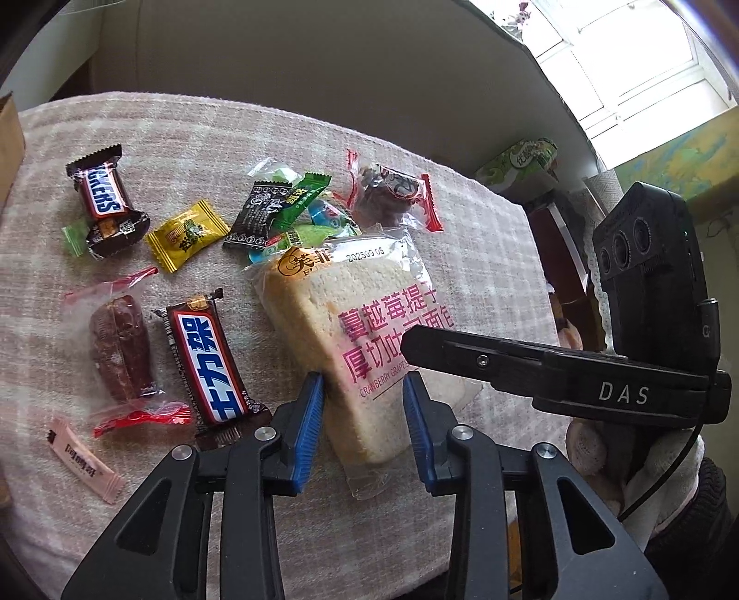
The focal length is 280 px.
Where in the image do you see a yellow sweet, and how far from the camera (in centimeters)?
(187, 233), 12.9 centimeters

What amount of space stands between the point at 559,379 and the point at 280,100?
2.285ft

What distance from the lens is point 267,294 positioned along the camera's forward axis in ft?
0.401

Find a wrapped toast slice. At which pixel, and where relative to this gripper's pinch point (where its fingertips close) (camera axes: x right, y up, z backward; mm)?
(365, 333), offset (1, 23, 6)

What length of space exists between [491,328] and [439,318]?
135 millimetres

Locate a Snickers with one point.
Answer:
(104, 199)

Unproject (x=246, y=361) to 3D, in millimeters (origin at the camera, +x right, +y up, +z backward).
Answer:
(-63, -30, -142)

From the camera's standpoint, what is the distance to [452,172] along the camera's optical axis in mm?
303

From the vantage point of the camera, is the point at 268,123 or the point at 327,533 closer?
the point at 327,533

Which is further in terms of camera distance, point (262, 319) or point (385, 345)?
point (262, 319)

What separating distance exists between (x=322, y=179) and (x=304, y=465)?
6.30 inches

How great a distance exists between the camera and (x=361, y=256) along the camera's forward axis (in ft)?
0.451

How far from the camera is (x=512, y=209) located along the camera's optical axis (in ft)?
1.225

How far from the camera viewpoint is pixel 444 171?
0.293 metres

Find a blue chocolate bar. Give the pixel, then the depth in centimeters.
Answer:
[208, 365], 11.4 centimeters

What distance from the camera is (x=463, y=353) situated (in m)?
0.114

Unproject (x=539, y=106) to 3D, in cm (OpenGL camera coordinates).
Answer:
(49.2, 55.8, -53.1)

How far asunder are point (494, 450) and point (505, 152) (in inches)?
35.97

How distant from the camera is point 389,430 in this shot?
11.6cm

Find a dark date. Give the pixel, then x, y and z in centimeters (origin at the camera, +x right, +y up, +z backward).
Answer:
[123,346], at (-9.9, -1.7, -8.5)

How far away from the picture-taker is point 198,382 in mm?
109
